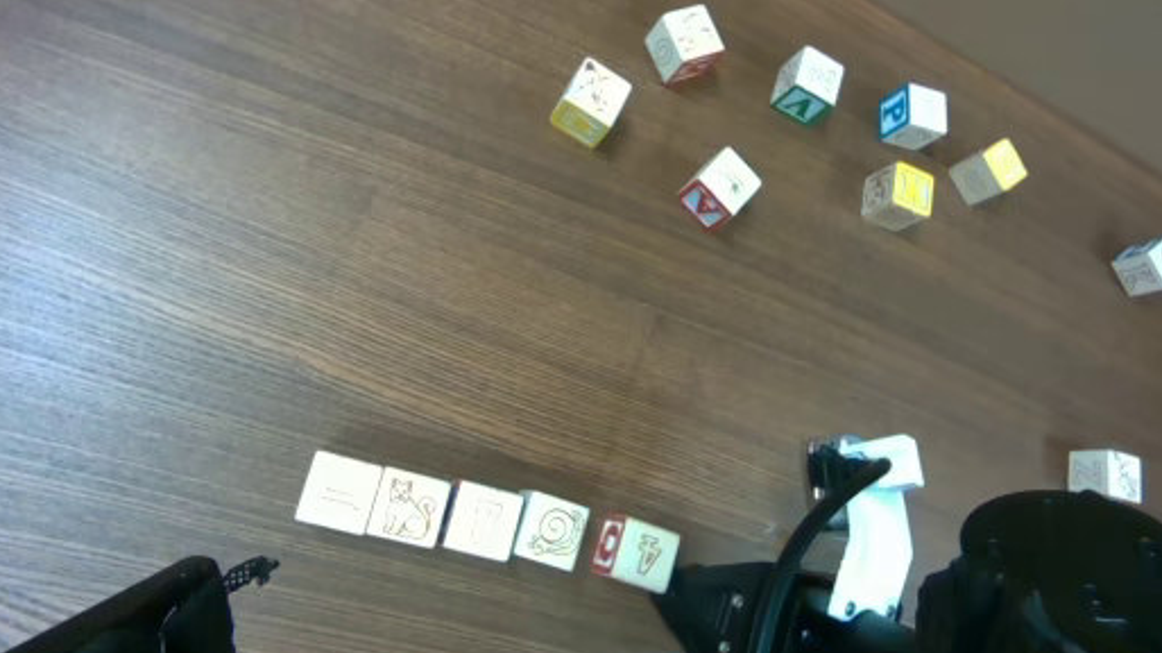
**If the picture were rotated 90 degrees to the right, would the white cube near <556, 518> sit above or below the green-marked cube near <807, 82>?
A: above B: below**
A

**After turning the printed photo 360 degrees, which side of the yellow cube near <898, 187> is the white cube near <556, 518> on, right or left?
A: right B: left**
B

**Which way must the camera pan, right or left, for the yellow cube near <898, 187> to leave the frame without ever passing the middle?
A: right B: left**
B

